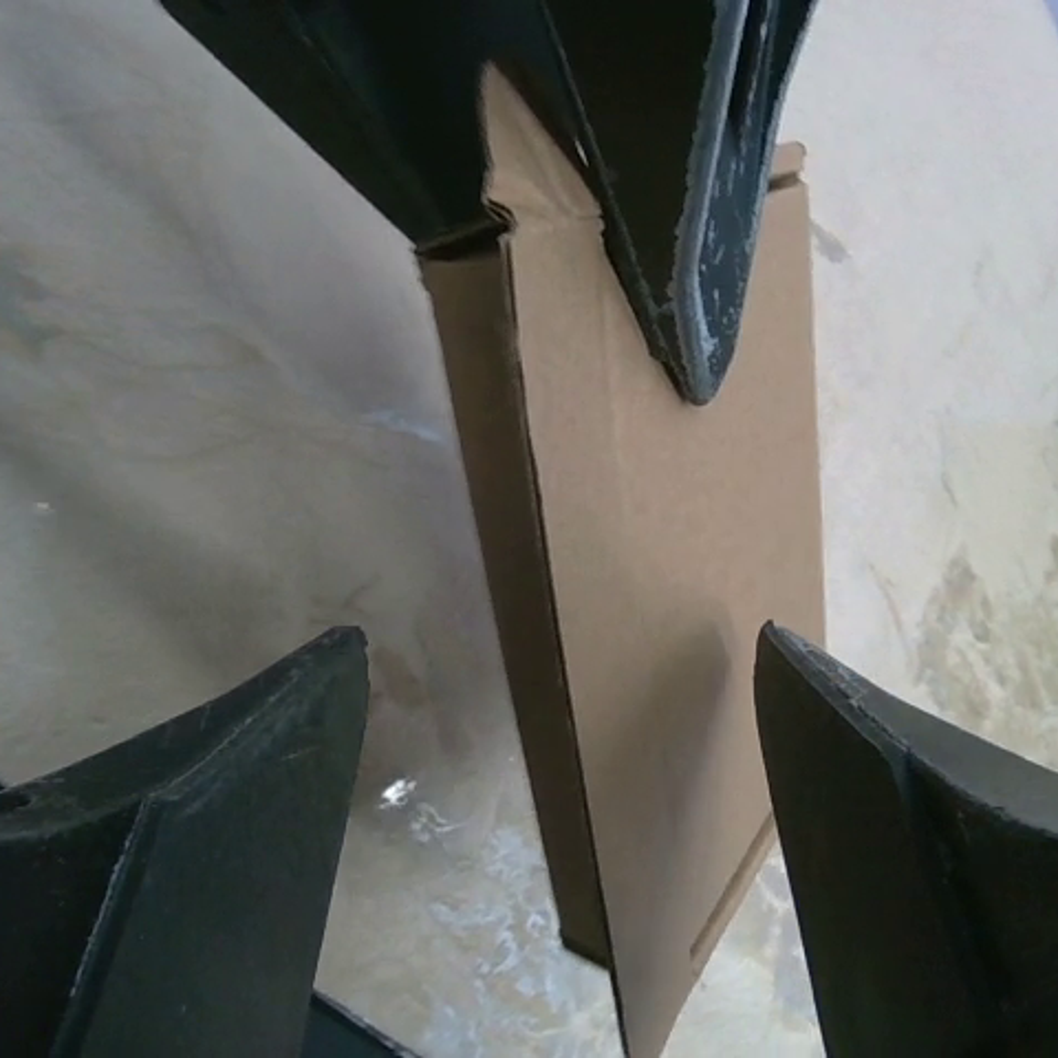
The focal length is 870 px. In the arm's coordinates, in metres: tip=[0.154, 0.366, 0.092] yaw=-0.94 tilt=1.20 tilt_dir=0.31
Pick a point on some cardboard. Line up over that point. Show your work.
Cardboard: at (649, 523)
Where the gripper would land: (558, 646)
Gap right in the image ≈ -0.006 m, ignoring height (the point only appears right of the landing spot because of the viewpoint)
Gap up in the image ≈ 0.016 m
Image right, in the arm's axes = (cos(yaw), sin(yaw)) = (cos(-0.94), sin(-0.94)) = (0.590, -0.808)
Image up, in the arm's axes = (-sin(yaw), cos(yaw)) = (0.808, 0.590)
Move = gap right × image right + gap up × image up = -0.006 × (0.590, -0.808) + 0.016 × (0.808, 0.590) = (0.009, 0.014) m
Target = tip + move = (0.154, 0.366) + (0.009, 0.014) = (0.163, 0.380) m
Length of the move = √(0.009² + 0.014²) = 0.017 m
Lined up before the move (within 0.02 m)? 0.017 < 0.02, so yes
